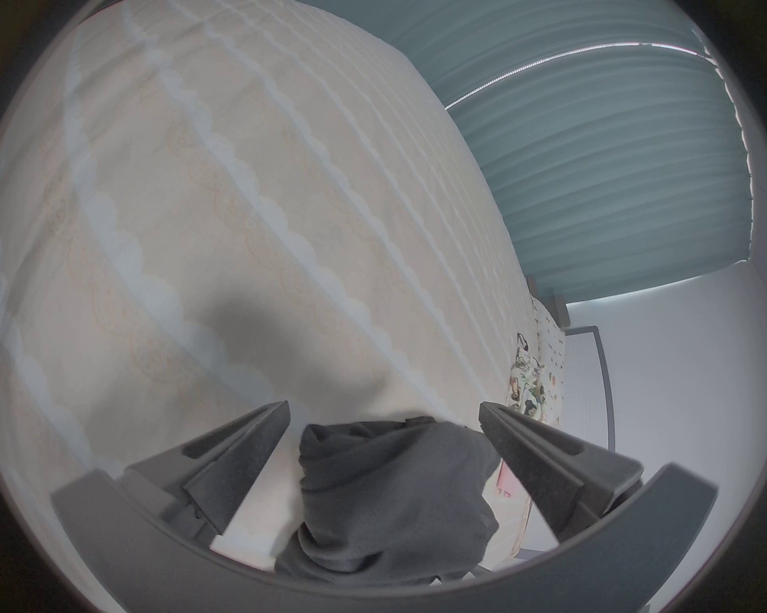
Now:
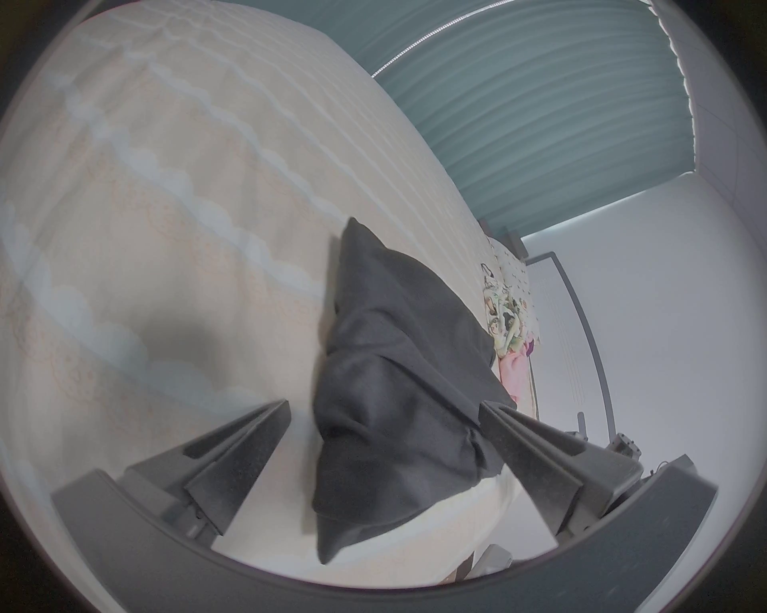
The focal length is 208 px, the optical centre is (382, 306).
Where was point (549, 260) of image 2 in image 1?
[590, 334]
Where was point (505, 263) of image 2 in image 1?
[544, 329]
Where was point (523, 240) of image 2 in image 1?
[568, 306]
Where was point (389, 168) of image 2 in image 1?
[436, 221]
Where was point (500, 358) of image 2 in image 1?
hidden
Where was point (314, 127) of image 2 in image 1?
[347, 164]
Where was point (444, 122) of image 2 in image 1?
[511, 169]
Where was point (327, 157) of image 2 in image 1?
[350, 208]
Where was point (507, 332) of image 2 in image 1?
hidden
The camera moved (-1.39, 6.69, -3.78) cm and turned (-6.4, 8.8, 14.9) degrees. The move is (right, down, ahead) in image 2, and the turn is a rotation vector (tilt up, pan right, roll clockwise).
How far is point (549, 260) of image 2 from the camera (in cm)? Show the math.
Same point in image 1: (590, 334)
Lens distortion: too large to triangulate
Depth by eye ≈ 132.2 cm
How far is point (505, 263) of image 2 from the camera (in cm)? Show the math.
Same point in image 1: (544, 329)
Lens distortion: too large to triangulate
Depth by eye ≈ 117.8 cm
